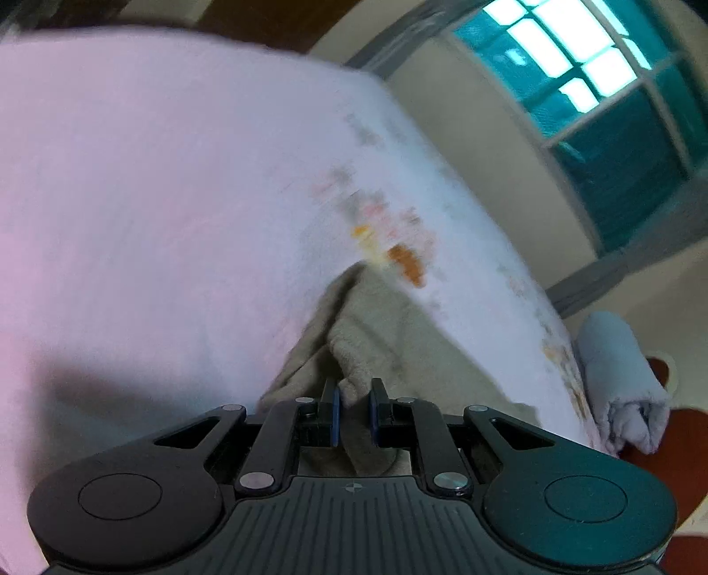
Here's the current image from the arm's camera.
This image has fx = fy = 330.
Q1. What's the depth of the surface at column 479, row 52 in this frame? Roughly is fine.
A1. Roughly 1264 mm

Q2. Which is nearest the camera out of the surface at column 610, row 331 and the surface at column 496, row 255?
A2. The surface at column 496, row 255

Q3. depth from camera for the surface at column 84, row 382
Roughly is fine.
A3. Roughly 91 mm

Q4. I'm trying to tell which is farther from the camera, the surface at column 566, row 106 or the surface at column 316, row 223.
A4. The surface at column 566, row 106

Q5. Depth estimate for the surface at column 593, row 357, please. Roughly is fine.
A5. Roughly 1128 mm

